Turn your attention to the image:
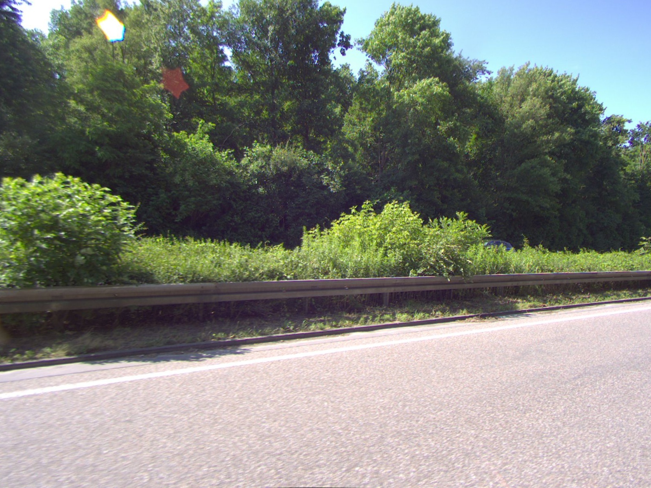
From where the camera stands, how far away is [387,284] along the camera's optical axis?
8.33 metres

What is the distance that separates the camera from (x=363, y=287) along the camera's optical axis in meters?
7.95

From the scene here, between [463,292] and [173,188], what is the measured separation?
1725cm

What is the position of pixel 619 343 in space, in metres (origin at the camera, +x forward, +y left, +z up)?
(6.51, -4.70, -1.52)

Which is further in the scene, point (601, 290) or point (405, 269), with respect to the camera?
point (601, 290)

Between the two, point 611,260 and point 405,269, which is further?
point 611,260

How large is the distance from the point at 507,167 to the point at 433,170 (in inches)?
453

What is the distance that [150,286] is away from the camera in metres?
5.84

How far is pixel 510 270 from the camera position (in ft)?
36.3

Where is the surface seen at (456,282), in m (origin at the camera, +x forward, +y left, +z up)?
(9.43, -3.06, -0.87)

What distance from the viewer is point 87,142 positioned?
19661mm

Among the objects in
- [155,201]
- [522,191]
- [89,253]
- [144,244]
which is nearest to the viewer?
[89,253]

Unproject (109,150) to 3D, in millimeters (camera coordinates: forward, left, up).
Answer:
(19616, 10686, 4434)

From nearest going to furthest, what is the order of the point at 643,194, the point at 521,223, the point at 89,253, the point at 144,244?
the point at 89,253, the point at 144,244, the point at 521,223, the point at 643,194

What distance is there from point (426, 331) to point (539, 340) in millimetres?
1775

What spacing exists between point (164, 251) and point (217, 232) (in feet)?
53.9

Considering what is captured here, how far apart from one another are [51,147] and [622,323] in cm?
2463

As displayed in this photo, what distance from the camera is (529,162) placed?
1345 inches

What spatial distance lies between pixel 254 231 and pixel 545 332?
19.7 metres

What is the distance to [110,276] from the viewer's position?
5608mm

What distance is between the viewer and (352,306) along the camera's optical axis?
26.8ft

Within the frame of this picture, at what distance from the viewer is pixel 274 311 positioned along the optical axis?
7.28m

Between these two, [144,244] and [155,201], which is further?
[155,201]
